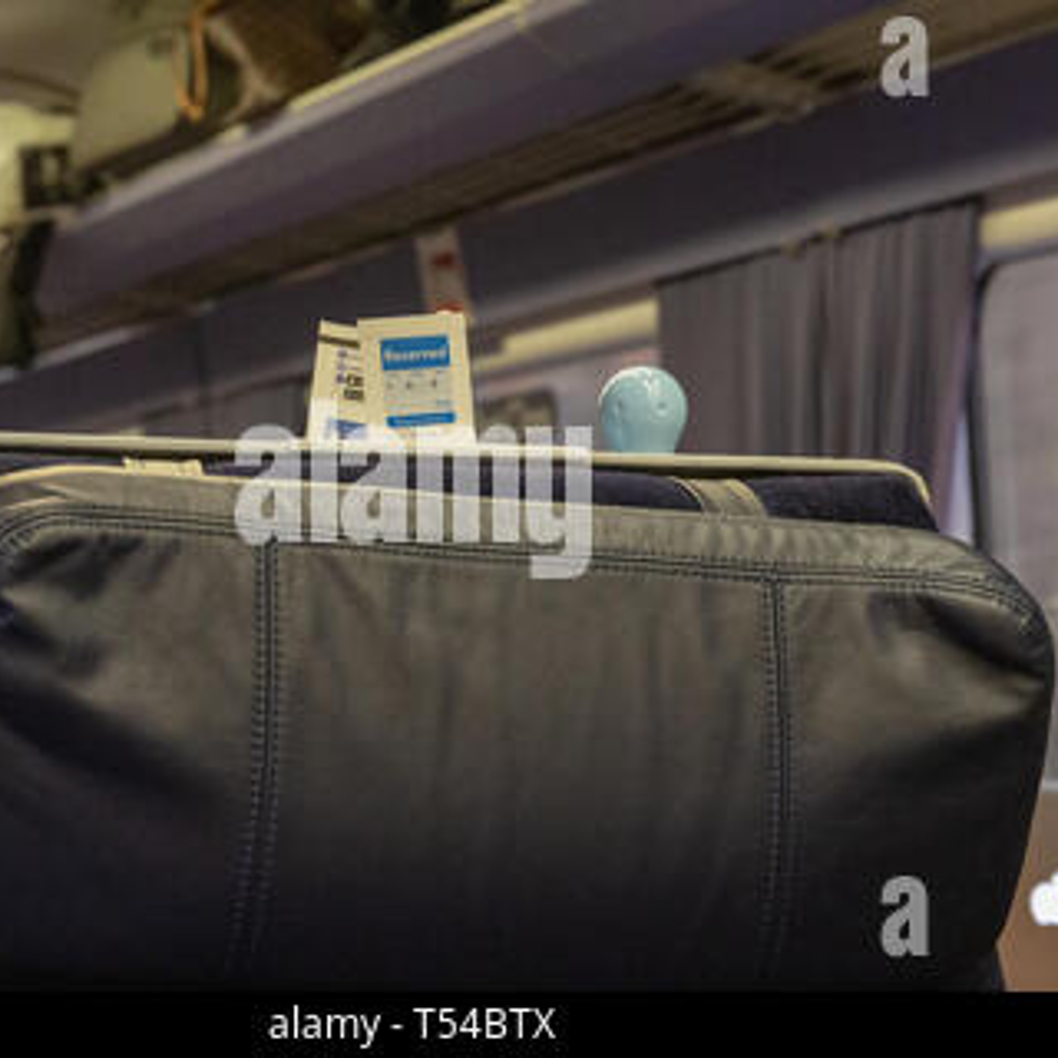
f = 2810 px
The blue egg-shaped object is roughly 0.04 m across.
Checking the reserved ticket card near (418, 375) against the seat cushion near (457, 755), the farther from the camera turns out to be the reserved ticket card.
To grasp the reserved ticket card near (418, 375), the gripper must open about 0.06 m.
